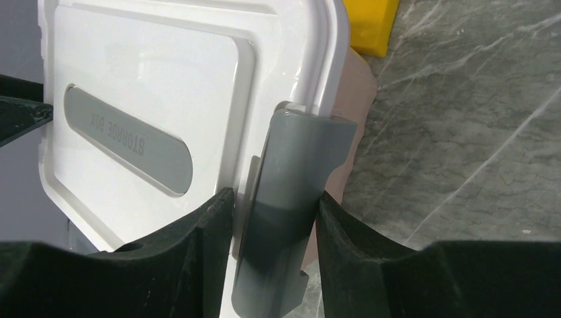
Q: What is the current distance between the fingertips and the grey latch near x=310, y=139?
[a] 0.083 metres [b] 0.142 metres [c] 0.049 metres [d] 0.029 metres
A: c
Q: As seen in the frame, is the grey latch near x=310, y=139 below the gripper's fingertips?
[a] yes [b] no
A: b
